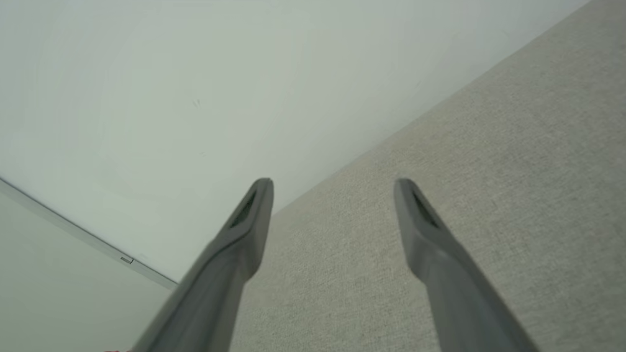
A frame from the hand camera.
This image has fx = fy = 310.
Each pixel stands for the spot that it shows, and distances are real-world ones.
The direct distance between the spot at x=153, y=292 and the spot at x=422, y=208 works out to one hundred seventeen centimetres.
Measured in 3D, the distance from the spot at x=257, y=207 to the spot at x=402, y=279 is nineteen centimetres.
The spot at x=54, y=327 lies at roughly eighty-two centimetres from the camera.
